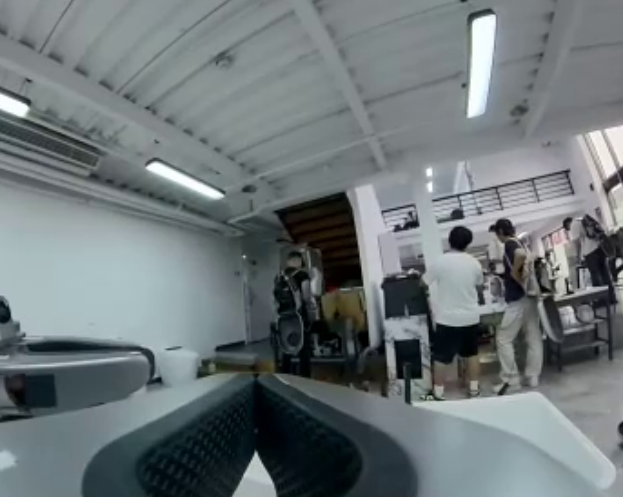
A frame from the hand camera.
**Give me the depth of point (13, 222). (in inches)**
I'd say 73.0 inches.

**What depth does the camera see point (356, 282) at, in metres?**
4.723 metres.

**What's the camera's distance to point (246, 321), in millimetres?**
5246 millimetres.

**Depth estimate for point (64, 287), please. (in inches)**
It's roughly 91.5 inches from the lens.

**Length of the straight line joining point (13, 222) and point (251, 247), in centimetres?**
It comes to 396.1 centimetres.

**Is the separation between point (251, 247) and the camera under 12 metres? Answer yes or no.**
Yes.

